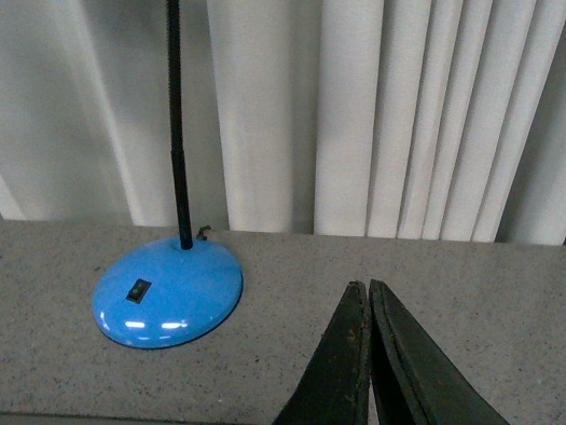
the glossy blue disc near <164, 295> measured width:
5.3 inches.
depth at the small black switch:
14.9 inches.
